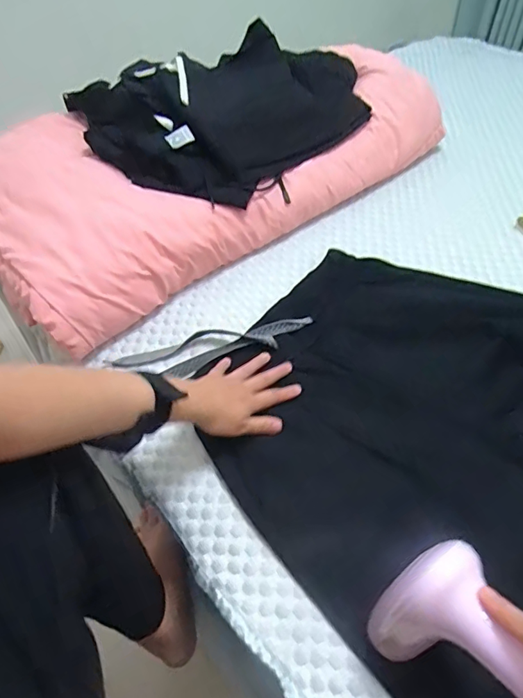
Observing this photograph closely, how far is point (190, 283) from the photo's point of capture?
29.31 inches

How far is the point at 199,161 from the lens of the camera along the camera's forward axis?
74.9 centimetres

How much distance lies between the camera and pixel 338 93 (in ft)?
2.919

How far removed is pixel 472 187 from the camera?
902 mm

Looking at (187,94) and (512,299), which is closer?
(512,299)

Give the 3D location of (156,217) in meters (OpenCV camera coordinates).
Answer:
(-0.155, -0.194, 0.699)

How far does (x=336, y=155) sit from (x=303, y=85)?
161mm

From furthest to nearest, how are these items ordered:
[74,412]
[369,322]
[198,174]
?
[198,174], [369,322], [74,412]

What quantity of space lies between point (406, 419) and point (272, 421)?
15.7cm

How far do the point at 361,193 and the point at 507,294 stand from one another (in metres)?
0.340

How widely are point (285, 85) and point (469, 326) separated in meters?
0.564

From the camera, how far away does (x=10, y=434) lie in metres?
0.325

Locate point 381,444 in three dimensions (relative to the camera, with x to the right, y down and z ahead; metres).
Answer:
(0.139, 0.111, 0.547)

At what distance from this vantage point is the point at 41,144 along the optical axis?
2.894ft

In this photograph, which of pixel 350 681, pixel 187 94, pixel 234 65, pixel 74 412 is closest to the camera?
pixel 74 412

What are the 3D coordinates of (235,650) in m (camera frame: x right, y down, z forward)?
(-0.056, 0.646, 1.014)

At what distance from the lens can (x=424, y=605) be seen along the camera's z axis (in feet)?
1.108

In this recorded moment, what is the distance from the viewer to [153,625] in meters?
0.537

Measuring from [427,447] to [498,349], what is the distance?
0.546ft

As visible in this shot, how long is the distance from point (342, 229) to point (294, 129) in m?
0.189

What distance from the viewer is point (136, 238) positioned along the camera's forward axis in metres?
0.674

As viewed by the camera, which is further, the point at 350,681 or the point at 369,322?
the point at 369,322
